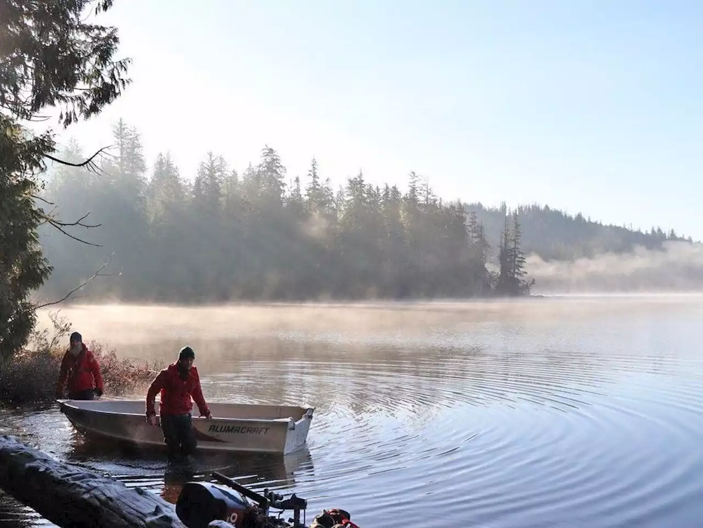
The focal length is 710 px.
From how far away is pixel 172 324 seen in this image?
160 feet

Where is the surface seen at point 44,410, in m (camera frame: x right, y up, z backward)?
(-7.18, -3.41, -16.58)

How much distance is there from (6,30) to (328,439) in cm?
1027

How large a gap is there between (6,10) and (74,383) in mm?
7653

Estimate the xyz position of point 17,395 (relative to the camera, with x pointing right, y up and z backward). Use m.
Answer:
(-8.31, -3.28, -17.67)

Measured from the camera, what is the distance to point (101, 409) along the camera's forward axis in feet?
46.5

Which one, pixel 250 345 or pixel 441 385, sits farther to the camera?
pixel 250 345

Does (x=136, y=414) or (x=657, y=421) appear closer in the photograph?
(x=136, y=414)

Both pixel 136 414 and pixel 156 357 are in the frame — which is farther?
pixel 156 357

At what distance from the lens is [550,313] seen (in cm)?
6656

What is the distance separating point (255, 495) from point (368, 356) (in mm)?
22908

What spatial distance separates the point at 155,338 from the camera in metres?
37.7

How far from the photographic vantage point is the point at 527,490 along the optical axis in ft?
34.3

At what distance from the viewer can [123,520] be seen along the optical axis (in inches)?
262

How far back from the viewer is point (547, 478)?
11203 millimetres

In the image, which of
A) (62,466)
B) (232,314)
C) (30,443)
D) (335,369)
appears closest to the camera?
(62,466)

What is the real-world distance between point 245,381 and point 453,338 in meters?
17.6

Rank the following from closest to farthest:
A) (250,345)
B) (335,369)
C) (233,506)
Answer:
(233,506) → (335,369) → (250,345)

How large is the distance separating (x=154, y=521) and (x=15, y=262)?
1112cm

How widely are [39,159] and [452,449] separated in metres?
10.3

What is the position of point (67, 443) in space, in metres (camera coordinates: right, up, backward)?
(-5.32, -3.36, -13.32)

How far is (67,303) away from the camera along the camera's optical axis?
7338 centimetres

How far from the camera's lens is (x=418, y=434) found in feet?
47.5
